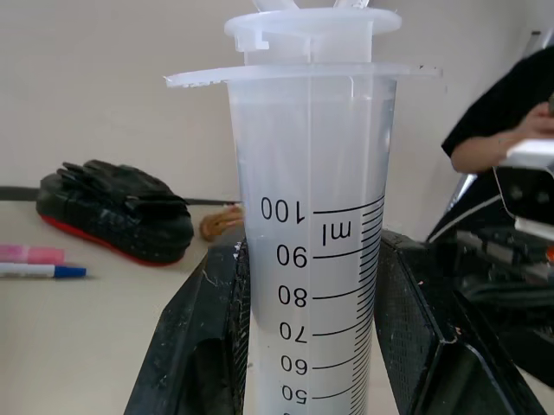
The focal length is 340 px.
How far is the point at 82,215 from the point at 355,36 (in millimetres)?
451

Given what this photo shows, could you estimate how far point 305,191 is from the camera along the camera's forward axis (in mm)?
71

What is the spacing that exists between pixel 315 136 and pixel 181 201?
458 mm

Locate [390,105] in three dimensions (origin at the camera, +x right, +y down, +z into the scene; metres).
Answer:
(0.025, -0.022, 0.074)

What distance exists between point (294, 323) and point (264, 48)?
63 mm

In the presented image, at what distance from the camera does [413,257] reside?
0.076 m

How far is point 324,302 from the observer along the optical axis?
3.12 inches

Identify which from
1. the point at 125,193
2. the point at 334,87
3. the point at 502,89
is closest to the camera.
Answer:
the point at 334,87

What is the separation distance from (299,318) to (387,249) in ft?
0.089

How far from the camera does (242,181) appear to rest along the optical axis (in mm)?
80

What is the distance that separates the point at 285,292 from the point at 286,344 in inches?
0.58

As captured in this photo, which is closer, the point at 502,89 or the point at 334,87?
the point at 334,87

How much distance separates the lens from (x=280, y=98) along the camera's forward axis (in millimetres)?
67

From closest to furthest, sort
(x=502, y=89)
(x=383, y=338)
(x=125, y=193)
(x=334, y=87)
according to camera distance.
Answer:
(x=334, y=87)
(x=383, y=338)
(x=125, y=193)
(x=502, y=89)

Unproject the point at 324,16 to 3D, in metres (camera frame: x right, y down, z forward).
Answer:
(0.010, -0.038, 0.067)

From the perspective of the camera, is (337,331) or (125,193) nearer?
(337,331)

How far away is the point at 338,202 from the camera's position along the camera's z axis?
7.2 cm

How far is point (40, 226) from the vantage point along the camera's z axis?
44.4 cm

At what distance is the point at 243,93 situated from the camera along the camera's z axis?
71 mm

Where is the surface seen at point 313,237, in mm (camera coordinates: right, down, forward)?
(8, 6, 74)

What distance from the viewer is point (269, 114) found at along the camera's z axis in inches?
2.71

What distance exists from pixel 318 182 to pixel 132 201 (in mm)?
404
